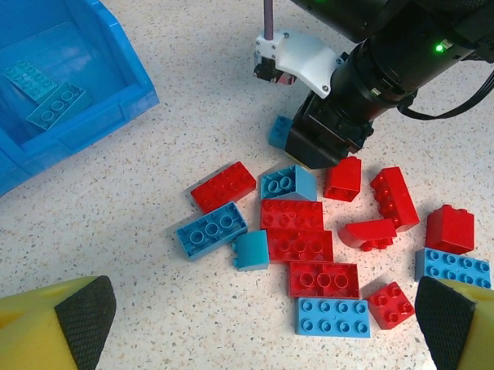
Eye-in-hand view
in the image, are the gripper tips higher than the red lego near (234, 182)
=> no
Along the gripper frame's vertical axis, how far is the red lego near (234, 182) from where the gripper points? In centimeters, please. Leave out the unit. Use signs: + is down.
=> 8.3
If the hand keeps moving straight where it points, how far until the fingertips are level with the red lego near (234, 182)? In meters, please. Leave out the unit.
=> 0.226
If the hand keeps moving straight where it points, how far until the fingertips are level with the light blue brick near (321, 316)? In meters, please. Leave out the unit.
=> 0.128
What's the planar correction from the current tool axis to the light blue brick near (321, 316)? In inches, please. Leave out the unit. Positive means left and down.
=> -2.0, 6.5
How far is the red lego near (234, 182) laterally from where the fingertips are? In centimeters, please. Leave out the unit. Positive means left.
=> 3.3
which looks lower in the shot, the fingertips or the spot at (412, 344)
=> the spot at (412, 344)
